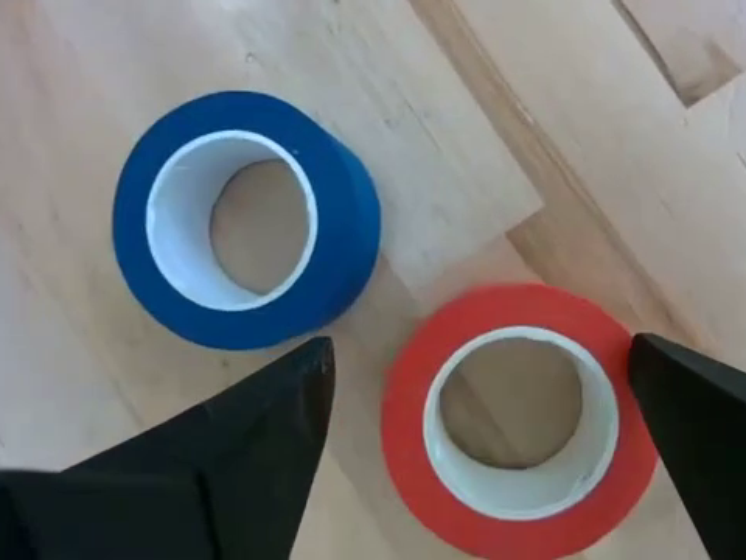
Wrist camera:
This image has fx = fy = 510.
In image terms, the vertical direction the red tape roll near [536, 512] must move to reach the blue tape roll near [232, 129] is up.
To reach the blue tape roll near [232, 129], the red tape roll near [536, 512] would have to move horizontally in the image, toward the left.
